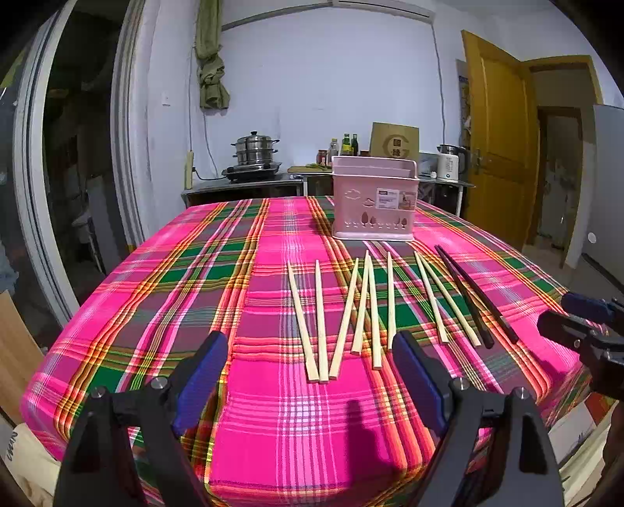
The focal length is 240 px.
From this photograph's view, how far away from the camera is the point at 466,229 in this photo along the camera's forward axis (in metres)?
0.45

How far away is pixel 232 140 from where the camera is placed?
5.075 ft

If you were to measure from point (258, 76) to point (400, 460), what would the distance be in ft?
6.54

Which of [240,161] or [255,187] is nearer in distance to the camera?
[255,187]

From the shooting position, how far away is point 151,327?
205 millimetres

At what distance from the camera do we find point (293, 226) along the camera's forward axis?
47.2 centimetres

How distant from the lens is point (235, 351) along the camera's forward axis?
0.606 ft

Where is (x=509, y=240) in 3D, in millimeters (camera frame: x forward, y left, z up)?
(1473, -1674, 231)

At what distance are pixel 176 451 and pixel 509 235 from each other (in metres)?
2.22

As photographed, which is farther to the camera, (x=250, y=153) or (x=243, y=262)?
(x=250, y=153)

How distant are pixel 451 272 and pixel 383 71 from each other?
1.80m

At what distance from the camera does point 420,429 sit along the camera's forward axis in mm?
116

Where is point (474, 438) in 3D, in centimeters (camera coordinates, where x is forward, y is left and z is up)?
(4.1, -4.6, -4.7)

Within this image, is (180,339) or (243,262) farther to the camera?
(243,262)

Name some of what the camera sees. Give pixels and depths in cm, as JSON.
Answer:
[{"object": "pink plaid tablecloth", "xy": [202, 280], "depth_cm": 29.0}, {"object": "steamer pot", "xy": [255, 150], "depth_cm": 131.2}, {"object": "pink utensil basket", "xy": [372, 204], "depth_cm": 37.2}]

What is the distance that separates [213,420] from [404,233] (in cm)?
38.3

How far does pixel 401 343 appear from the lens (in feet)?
0.34

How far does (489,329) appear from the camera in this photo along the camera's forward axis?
7.37 inches
